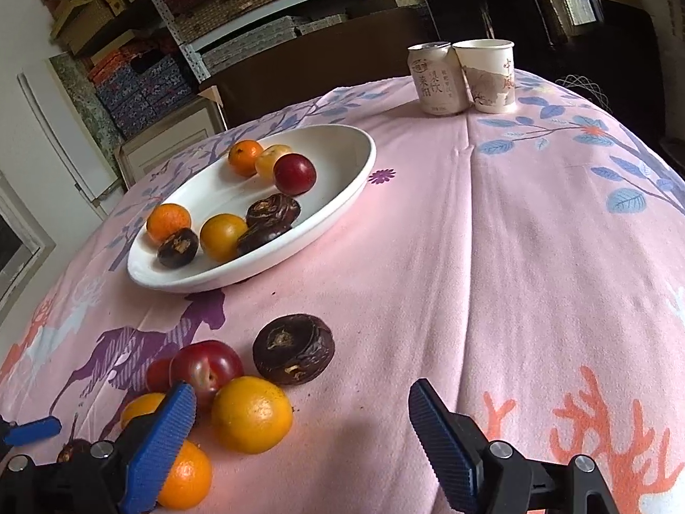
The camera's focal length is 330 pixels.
**Question:** How wide is the dark fruit at x=293, y=349, so I know how far to open the claw in centimeters? Tell me briefly.
**Answer:** Somewhere near 4 centimeters.

**Question:** How far does the paper cup at x=486, y=60 lie from the point of view of this shot in centimeters? Tell me briefly.
**Answer:** Looks like 23 centimeters.

**Question:** Estimate the distance from the camera to the dark fruit at x=293, y=349. I need it in centimeters. Tell me briefly.
**Answer:** 15 centimeters, roughly.

